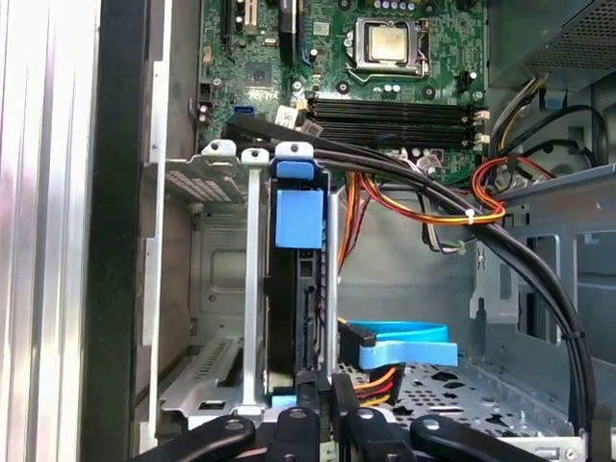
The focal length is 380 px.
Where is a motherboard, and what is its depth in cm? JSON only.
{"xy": [379, 74], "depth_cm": 32.4}
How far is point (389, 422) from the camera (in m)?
0.106
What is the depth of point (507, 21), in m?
0.312
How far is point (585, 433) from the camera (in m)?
0.169
